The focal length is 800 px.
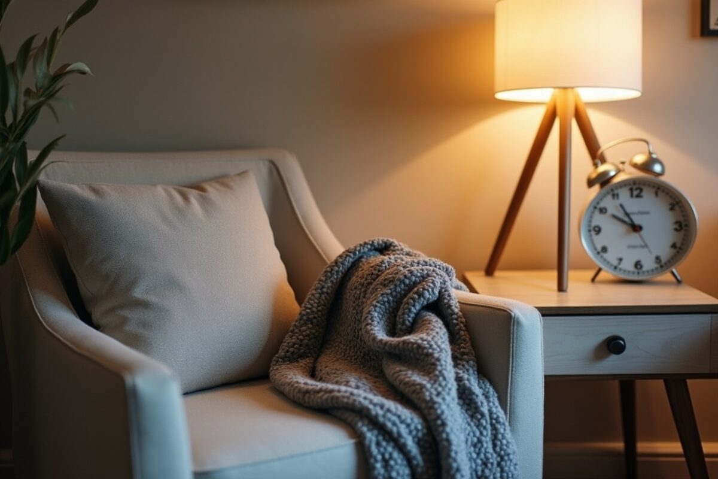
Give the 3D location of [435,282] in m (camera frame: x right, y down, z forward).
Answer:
(0.13, 0.08, 1.40)

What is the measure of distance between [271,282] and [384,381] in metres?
0.36

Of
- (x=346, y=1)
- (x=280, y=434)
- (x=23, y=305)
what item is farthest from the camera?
(x=346, y=1)

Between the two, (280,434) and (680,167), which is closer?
(280,434)

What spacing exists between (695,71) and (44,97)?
1516 mm

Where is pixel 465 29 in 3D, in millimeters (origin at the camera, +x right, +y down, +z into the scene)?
(268, -527, 1997)

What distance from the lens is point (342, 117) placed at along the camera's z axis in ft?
6.61

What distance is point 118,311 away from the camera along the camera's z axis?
141 cm

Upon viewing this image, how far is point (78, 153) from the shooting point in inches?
67.8

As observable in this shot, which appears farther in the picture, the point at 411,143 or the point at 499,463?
the point at 411,143

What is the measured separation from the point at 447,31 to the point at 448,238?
1.72 ft

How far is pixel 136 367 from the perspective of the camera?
1016 millimetres

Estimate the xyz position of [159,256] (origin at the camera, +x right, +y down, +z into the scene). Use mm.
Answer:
(-365, 31, 1455)

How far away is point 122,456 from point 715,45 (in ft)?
5.55

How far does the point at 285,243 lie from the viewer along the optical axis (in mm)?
1808

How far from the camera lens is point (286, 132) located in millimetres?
2012

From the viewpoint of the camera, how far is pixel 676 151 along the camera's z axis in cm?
200

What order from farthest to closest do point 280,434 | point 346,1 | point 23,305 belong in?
1. point 346,1
2. point 23,305
3. point 280,434

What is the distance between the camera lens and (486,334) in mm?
1339

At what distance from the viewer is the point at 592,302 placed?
160 cm

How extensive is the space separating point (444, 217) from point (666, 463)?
2.78ft

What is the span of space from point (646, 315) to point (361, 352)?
1.93ft

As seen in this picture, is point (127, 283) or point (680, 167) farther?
point (680, 167)
